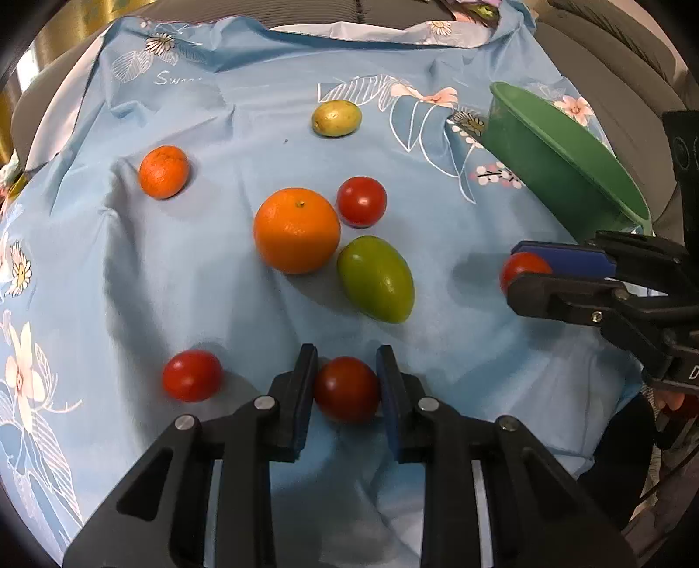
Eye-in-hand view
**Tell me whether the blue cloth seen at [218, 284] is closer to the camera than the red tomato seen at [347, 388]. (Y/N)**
N.

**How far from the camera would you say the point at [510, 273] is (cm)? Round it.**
10

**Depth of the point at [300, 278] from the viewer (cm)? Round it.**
15

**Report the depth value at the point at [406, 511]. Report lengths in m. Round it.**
0.07

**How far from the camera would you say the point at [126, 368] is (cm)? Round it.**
9

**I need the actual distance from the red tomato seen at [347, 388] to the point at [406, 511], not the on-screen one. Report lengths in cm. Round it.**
6

